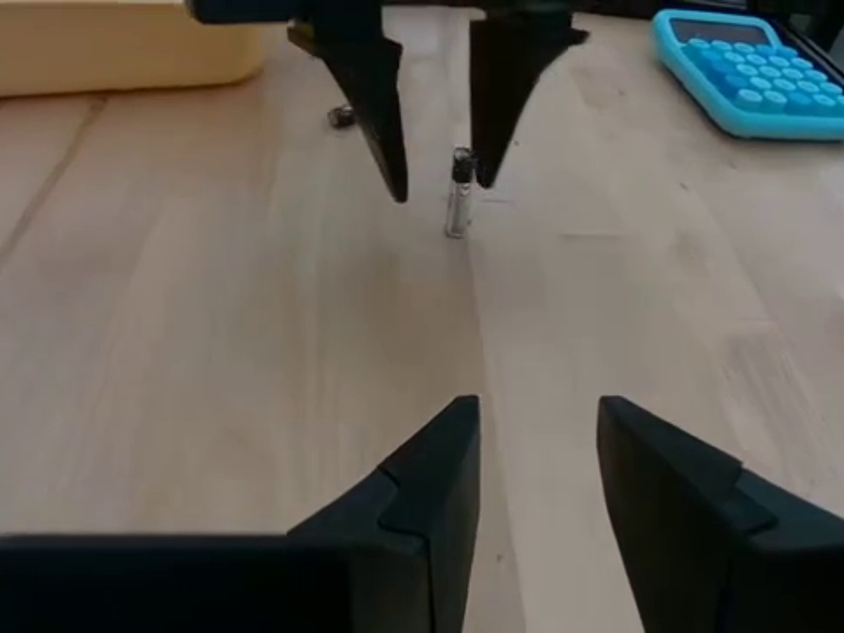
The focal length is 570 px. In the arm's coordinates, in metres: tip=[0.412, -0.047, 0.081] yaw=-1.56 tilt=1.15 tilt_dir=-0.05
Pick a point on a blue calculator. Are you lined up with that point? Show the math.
Blue calculator: at (767, 95)
Spot straight below the gripper: (485, 583)
Offset right in the image ~ 0.180 m
Offset up in the image ~ 0.301 m
Image right, in the arm's axes = (cos(yaw), sin(yaw)) = (cos(-1.56), sin(-1.56)) = (0.011, -1.000)
Image up, in the arm's axes = (-sin(yaw), cos(yaw)) = (1.000, 0.011)
Move = offset right * image right + offset up * image up = 0.180 * (0.011, -1.000) + 0.301 * (1.000, 0.011) = (0.303, -0.177) m
Goal = tip + move = (0.412, -0.047) + (0.303, -0.177) = (0.715, -0.224) m
Distance to move = sqrt(0.303**2 + (-0.177)**2) = 0.351 m
Lined up (within 0.02 m)? 0.351 >= 0.02, so no
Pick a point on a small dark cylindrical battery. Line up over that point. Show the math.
Small dark cylindrical battery: at (458, 218)
Spot straight below the gripper: (485, 583)
Offset right in the image ~ -0.015 m
Offset up in the image ~ 0.156 m
Image right, in the arm's axes = (cos(yaw), sin(yaw)) = (cos(-1.56), sin(-1.56)) = (0.011, -1.000)
Image up, in the arm's axes = (-sin(yaw), cos(yaw)) = (1.000, 0.011)
Move = offset right * image right + offset up * image up = -0.015 * (0.011, -1.000) + 0.156 * (1.000, 0.011) = (0.156, 0.017) m
Goal = tip + move = (0.412, -0.047) + (0.156, 0.017) = (0.568, -0.030) m
Distance to move = sqrt(0.156**2 + 0.017**2) = 0.157 m
Lined up before moving (within 0.02 m)? 0.157 >= 0.02, so no
